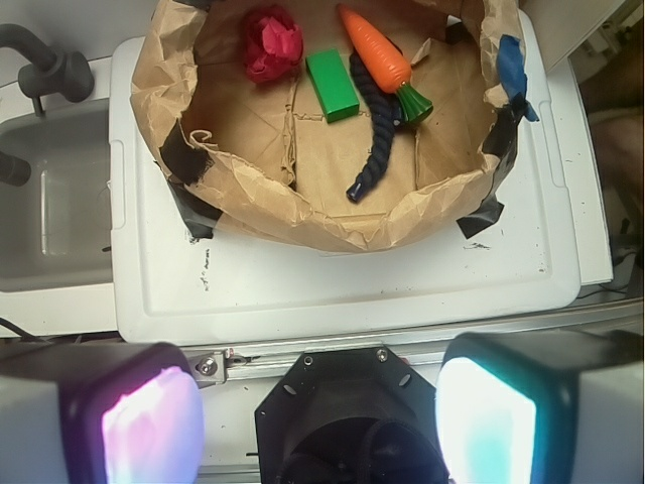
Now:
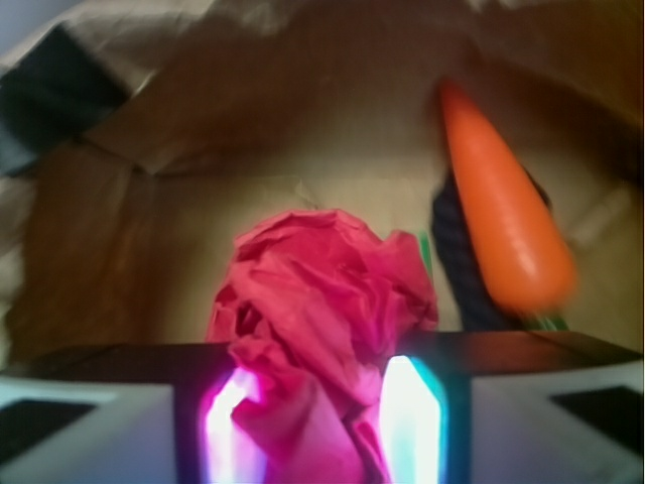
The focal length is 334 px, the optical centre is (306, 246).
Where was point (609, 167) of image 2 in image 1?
[430, 37]
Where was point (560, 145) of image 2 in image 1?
[406, 29]
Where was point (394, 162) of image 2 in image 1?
[328, 44]
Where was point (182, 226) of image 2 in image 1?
[219, 89]
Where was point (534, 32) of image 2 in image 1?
out of view
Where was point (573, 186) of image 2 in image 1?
[413, 47]
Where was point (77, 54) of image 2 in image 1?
out of view
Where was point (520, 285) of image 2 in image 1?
[386, 77]
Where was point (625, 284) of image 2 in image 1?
[442, 87]
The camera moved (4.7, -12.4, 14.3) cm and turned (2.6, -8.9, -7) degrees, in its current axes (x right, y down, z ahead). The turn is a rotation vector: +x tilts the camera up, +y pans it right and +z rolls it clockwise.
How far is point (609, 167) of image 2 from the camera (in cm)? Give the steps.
In image 1: (430, 37)
Lens distortion: too large to triangulate
Depth by eye ≈ 12.9 cm
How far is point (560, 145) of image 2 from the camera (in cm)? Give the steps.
In image 1: (406, 29)
Lens distortion: too large to triangulate
Depth by eye ≈ 13.4 cm
